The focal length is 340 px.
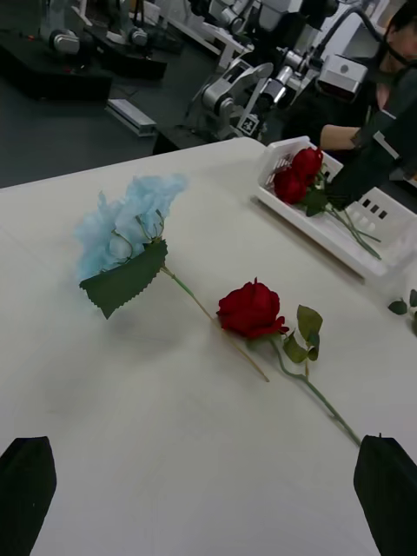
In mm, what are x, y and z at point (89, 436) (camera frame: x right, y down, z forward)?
(-103, 139, 296)

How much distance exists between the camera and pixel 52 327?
0.354 meters

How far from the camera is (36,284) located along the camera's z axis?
0.382 metres

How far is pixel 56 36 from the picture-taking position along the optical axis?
2.281 meters

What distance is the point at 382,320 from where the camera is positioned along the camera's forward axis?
63.5cm

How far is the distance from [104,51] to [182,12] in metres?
2.983

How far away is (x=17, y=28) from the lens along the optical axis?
2464 millimetres

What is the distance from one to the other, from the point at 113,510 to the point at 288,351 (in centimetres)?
28.9

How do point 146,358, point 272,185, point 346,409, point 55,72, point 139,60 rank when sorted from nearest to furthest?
point 146,358, point 346,409, point 272,185, point 55,72, point 139,60

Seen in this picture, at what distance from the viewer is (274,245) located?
661 millimetres

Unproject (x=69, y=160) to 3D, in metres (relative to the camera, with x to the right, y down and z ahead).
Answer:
(-0.784, -0.678, 1.943)

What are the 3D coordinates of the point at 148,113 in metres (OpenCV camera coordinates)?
(-0.491, -1.387, 2.845)

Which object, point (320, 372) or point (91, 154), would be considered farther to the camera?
point (91, 154)

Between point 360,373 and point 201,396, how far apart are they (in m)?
0.269

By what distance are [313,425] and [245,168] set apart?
665mm

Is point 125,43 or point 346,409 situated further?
point 125,43

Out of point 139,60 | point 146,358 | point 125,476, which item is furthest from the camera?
point 139,60

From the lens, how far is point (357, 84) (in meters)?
0.308

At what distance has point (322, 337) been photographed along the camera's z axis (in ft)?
1.716

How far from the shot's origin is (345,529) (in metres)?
0.329

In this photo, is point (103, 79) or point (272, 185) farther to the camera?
point (103, 79)

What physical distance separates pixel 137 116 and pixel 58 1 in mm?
808

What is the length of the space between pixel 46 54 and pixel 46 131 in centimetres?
73.8
